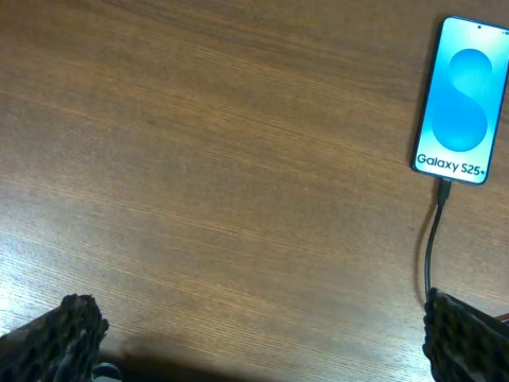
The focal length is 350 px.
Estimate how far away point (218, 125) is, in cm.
32.9
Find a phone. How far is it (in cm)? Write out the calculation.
Location: (474, 51)
Endpoints: (447, 177), (480, 21)
Span in the image = √((480 - 447)² + (177 - 21)²) = 159 px
True span ≈ 15.7 cm
Distance = focal length · true span / span in the image = 350 · 15.7 / 159 = 34.6 cm
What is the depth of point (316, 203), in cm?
33.4
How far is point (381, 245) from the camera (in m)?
0.337
